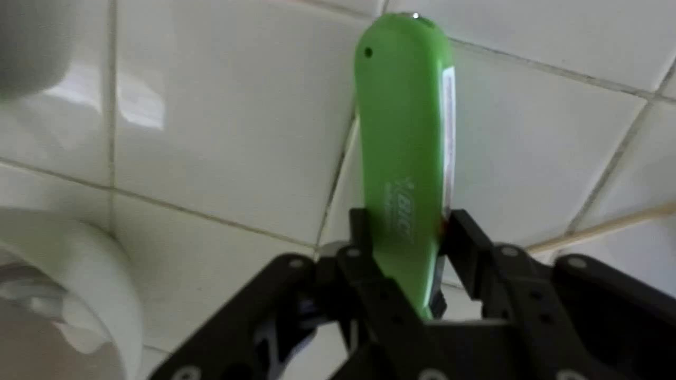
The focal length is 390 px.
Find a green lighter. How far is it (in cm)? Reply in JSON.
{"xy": [402, 115], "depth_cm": 14.1}
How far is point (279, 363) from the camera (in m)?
0.104
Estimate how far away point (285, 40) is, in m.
0.162
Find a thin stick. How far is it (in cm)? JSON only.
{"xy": [601, 231], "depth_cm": 18.4}
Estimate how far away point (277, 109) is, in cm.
17.5
